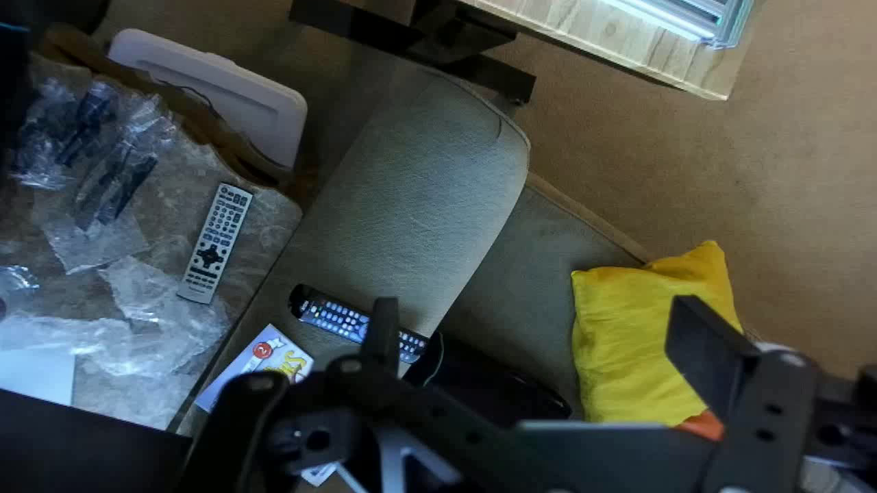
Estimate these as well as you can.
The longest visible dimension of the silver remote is 0.19 m.
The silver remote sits 0.78 m from the camera.
